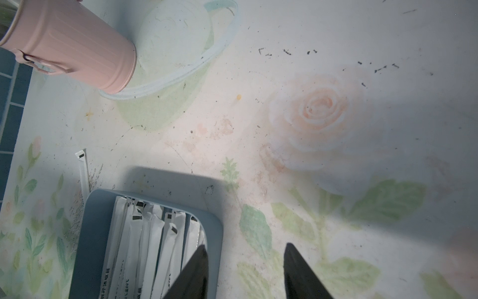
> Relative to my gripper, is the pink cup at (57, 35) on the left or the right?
left
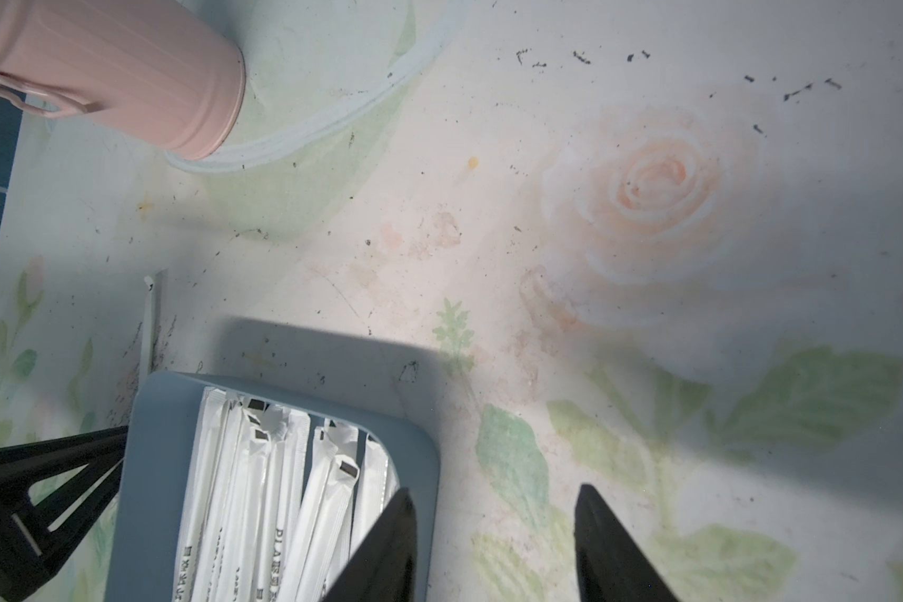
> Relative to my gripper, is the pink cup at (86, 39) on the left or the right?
left
